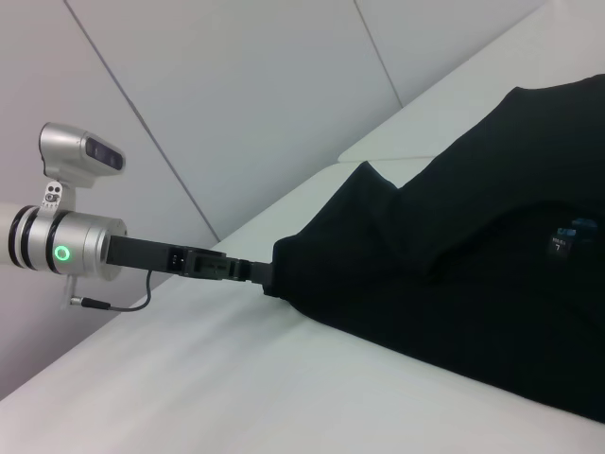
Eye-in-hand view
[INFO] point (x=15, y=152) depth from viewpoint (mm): 761
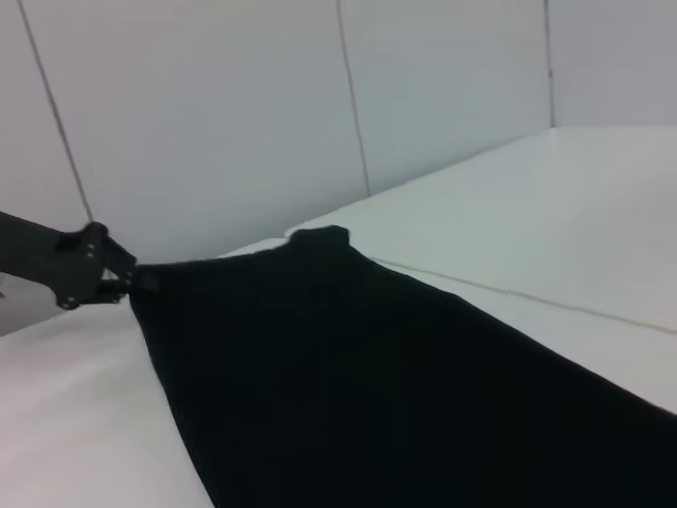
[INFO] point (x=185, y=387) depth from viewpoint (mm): 485
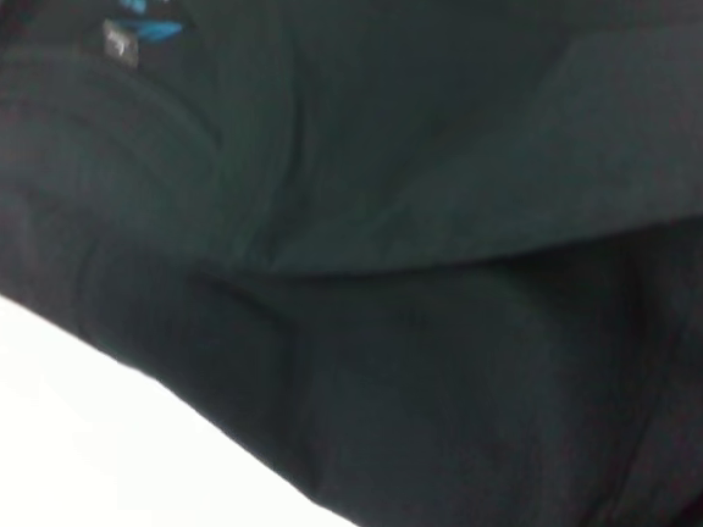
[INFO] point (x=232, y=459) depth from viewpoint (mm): 252
